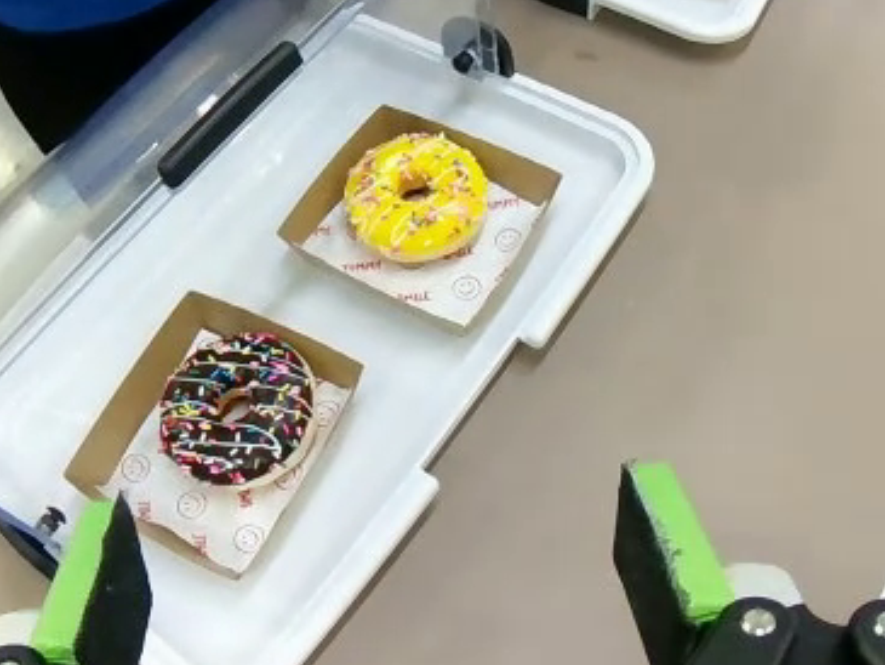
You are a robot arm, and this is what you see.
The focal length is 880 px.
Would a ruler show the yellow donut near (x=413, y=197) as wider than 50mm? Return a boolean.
True

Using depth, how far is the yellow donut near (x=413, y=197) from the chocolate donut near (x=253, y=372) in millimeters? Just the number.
160

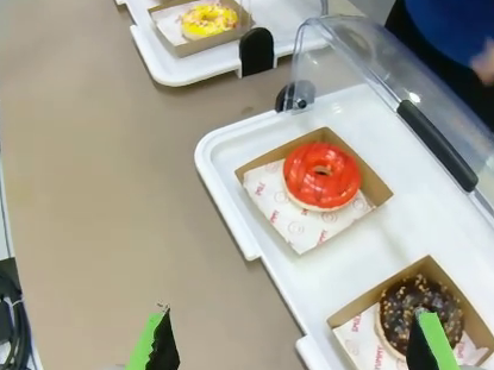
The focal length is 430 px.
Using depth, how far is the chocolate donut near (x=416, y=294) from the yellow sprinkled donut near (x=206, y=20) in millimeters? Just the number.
530

